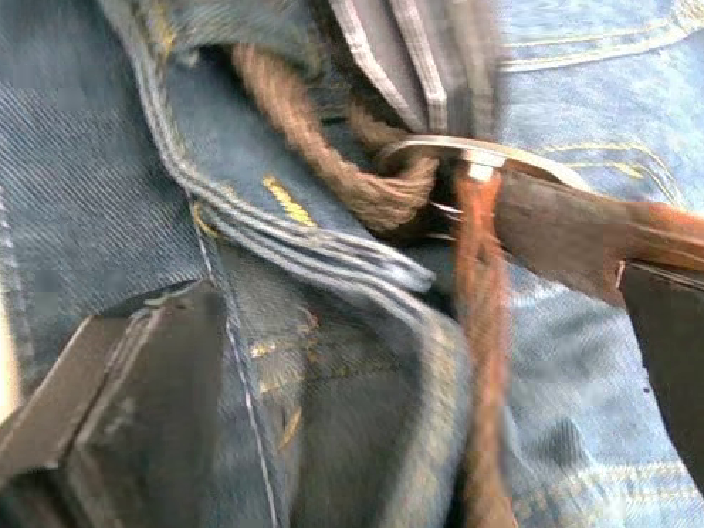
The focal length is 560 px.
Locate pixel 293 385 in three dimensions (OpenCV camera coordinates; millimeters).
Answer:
(-11, 24, 109)

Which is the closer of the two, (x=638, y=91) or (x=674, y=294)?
(x=674, y=294)

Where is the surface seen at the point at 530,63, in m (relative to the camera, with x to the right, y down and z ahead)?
(0.055, -0.062, 0.172)

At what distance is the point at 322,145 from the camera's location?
4.67 inches

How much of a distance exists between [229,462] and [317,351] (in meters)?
0.026

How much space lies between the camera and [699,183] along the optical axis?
17.6 centimetres

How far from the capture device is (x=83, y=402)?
2.41 inches

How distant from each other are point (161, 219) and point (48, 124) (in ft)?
0.118

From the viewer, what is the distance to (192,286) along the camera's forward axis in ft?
0.289

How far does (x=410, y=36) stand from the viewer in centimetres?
10.9

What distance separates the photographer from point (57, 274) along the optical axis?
0.379 ft

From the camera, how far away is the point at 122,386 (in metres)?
0.063

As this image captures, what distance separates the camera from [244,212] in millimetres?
111

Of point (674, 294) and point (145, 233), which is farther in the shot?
point (145, 233)

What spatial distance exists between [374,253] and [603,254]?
41mm

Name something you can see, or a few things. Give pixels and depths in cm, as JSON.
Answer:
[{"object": "buckle", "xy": [469, 159], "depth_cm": 11.0}]

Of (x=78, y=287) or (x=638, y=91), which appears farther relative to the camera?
(x=638, y=91)

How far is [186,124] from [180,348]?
0.061 m
